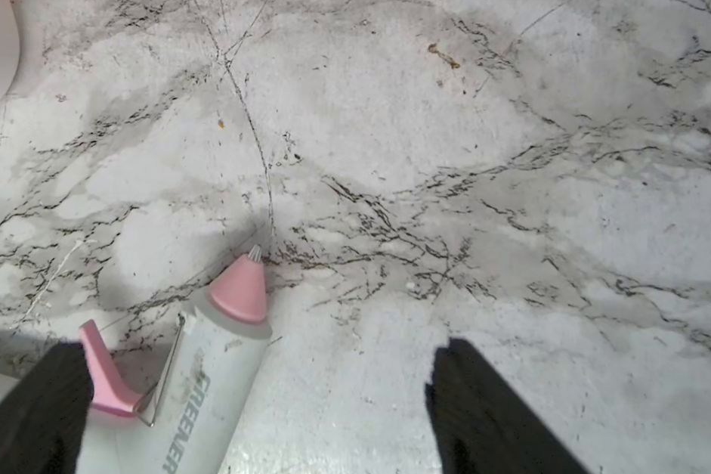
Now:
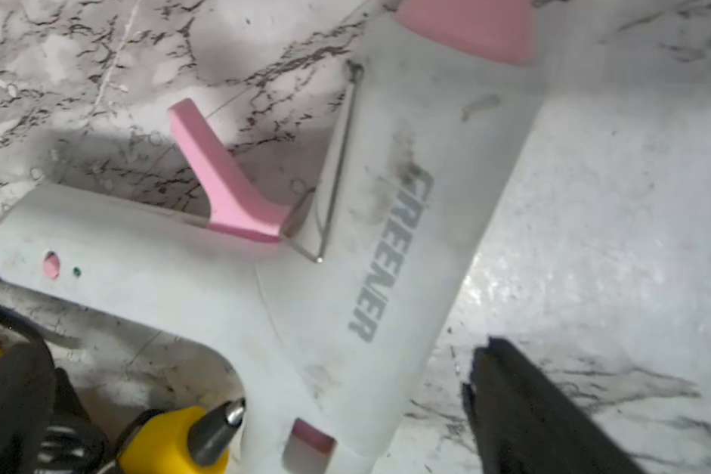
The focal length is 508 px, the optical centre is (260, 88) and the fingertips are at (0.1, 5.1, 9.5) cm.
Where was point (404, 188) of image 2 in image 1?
[197, 385]
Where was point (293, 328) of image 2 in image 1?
[132, 470]
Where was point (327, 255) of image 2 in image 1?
[156, 423]
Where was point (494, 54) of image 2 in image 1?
[242, 319]
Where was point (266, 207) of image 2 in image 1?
[128, 393]
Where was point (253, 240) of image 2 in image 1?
[117, 415]
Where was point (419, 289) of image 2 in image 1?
[202, 443]
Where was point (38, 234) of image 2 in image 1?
out of view
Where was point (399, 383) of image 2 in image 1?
out of view
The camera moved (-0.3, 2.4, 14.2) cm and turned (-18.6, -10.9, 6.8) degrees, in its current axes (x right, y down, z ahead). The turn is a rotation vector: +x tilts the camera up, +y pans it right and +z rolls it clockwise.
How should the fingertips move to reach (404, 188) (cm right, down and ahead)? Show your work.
In image 1: (197, 385)
Lens distortion: small
Without the rotation = (197, 385) rotated by (18.6, 10.9, -6.8) degrees = (319, 193)
Shift in x = 319 - 404 = -85 px
Pixels from centre = 319 - 260 = 59 px
Depth = (focal length · move right - pixels from centre · move ahead) / shift = (508 · (-0.3) - 59 · 14.2) / (-85) = (-152.4 - 837.8) / (-85) = -990.2 / (-85) = 11.6 cm
Right of the camera ≈ 3.3 cm
Down from the camera ≈ 2.1 cm
From the fingertips = (right, down, depth) - fingertips = (3.3, 2.1, 11.6) - (0.1, 5.1, 9.5) = (3.2, -3.0, 2.1) cm
Between the fingers? no
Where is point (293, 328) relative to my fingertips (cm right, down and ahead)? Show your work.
In image 1: (132, 470)
Lens distortion: small, but non-square pixels can throw off triangulation
Depth by eye ≈ 13.0 cm
Right of the camera ≈ 0.9 cm
Down from the camera ≈ 5.7 cm
From the fingertips = (right, down, depth) - fingertips = (0.9, 5.7, 13.0) - (0.1, 5.1, 9.5) = (0.8, 0.6, 3.5) cm
Between the fingers? no
